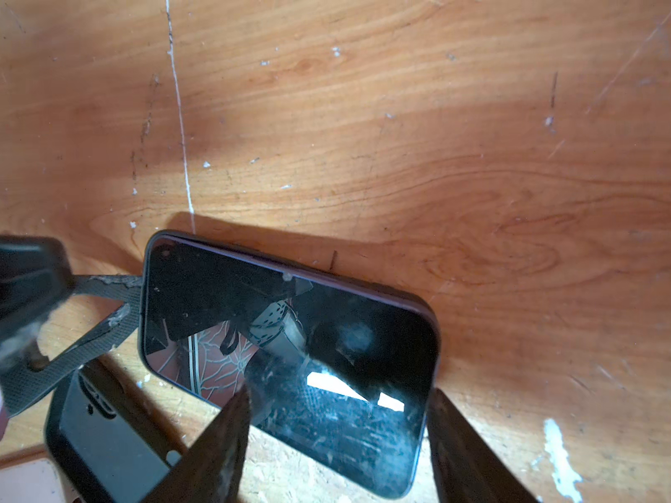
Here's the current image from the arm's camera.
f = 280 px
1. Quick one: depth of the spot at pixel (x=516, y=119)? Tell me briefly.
That's 10.2 cm.
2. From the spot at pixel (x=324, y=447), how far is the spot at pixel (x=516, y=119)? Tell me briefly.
Approximately 14.1 cm.
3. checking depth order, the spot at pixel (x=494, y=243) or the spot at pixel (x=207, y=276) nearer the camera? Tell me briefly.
The spot at pixel (x=494, y=243) is nearer.
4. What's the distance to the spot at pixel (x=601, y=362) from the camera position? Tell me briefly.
Estimated at 9.8 cm.
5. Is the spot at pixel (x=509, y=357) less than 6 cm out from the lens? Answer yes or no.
no
